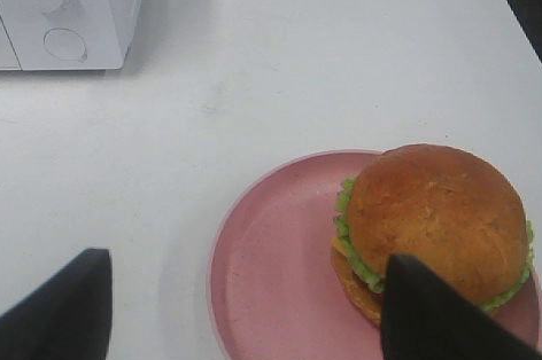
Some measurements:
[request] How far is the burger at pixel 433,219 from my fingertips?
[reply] 21.4 cm
